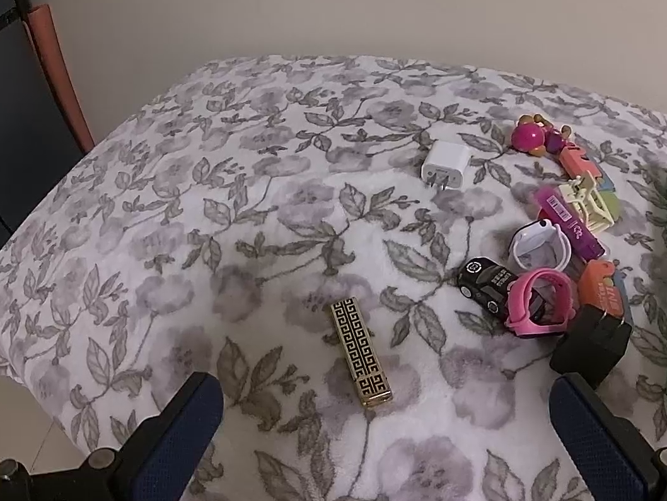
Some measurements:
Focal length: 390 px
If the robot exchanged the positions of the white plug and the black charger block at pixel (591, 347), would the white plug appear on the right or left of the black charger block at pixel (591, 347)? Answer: Right.
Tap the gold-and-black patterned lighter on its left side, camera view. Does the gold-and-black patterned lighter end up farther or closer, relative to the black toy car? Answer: Closer.
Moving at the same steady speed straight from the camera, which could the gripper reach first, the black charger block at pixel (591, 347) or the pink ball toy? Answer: The black charger block.
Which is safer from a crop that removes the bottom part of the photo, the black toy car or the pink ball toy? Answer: The pink ball toy.
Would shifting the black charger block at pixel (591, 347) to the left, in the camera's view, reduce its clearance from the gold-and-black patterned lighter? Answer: Yes.
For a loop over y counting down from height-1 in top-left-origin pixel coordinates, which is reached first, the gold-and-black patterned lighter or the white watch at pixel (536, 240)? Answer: The gold-and-black patterned lighter.
